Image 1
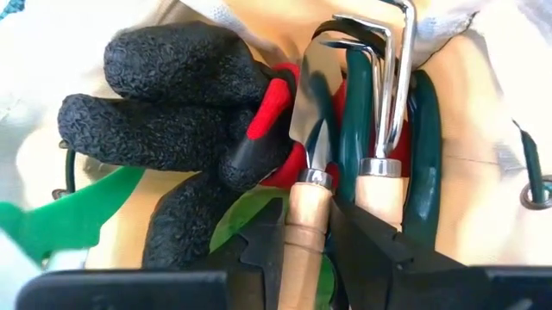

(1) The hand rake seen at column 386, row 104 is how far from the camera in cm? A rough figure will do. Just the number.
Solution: 10
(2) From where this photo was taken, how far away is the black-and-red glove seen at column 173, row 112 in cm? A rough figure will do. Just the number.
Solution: 10
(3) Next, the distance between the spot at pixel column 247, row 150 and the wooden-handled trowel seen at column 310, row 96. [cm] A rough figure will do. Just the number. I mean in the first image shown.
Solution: 3
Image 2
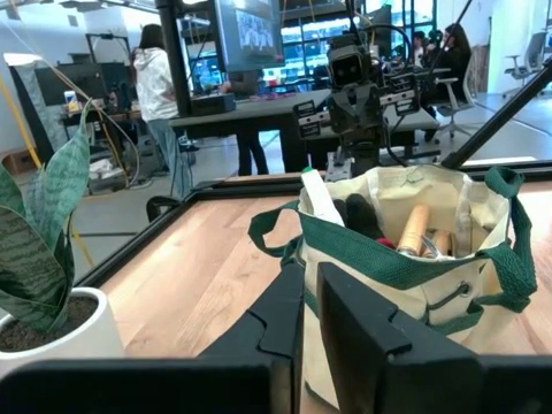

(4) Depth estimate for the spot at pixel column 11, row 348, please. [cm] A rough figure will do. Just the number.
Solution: 29
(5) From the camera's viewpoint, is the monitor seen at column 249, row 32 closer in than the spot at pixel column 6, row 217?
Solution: no
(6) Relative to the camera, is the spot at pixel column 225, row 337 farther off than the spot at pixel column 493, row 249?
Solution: no
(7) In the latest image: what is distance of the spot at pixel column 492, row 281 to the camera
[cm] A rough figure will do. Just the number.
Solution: 21
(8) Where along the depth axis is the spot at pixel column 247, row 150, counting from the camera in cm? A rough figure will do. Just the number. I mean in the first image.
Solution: 10
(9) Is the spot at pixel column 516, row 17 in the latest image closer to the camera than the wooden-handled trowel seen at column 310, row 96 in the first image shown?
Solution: no
